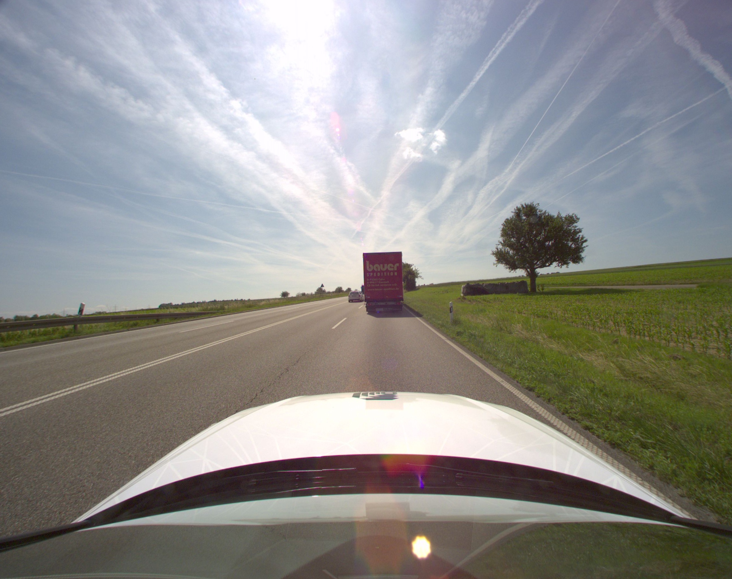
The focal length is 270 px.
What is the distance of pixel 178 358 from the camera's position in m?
6.45

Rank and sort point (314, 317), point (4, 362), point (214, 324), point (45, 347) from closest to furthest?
point (4, 362) → point (45, 347) → point (214, 324) → point (314, 317)

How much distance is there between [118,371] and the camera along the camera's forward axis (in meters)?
5.57

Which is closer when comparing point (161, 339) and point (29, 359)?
point (29, 359)

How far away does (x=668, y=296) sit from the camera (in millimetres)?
19325

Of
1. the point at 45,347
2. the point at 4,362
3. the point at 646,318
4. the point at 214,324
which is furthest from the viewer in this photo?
the point at 214,324

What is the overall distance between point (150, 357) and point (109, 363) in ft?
2.40

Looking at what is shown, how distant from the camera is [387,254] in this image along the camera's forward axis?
17519mm

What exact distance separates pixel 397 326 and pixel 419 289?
6793 centimetres

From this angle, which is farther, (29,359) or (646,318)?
(646,318)

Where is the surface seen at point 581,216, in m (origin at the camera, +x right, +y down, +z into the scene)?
(23.79, -7.95, 30.96)

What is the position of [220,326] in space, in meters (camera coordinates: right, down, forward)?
(-7.20, 1.82, 13.06)

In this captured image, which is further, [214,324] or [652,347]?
[214,324]

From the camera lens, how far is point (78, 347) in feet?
28.1

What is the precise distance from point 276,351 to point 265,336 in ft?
9.26

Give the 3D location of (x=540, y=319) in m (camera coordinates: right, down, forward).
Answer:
(7.67, 1.42, 12.43)

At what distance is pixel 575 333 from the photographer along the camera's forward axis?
897 cm

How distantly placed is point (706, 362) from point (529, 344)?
3105 mm

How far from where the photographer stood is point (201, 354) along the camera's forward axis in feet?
22.4

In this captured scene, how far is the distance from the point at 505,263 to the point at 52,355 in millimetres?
40288

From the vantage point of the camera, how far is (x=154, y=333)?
1154cm

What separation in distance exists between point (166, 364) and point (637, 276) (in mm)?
62690

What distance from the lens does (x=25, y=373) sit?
222 inches
